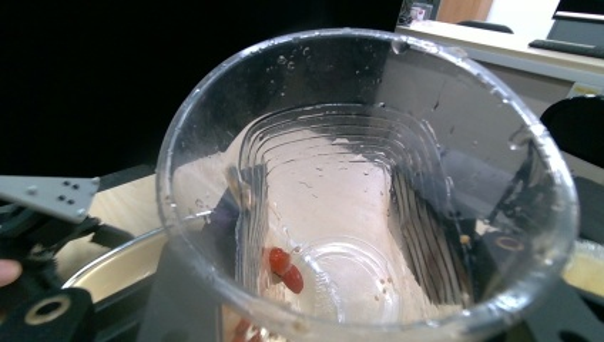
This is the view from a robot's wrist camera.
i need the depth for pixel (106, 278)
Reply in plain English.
The camera's distance to pixel (106, 278) comes out to 7.8 inches.
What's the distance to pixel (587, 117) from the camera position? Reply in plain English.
The image puts pixel (587, 117) at a depth of 29.5 inches.
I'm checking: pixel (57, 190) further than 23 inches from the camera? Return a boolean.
False
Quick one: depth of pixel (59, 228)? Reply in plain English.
The camera's distance to pixel (59, 228) comes out to 9.8 inches.
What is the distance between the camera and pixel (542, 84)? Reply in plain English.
The estimated depth of pixel (542, 84) from the camera is 51.2 inches.
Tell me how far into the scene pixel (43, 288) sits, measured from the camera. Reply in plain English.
The estimated depth of pixel (43, 288) from the camera is 9.6 inches.
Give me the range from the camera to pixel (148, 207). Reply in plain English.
Pixel (148, 207) has a depth from the camera of 16.9 inches.
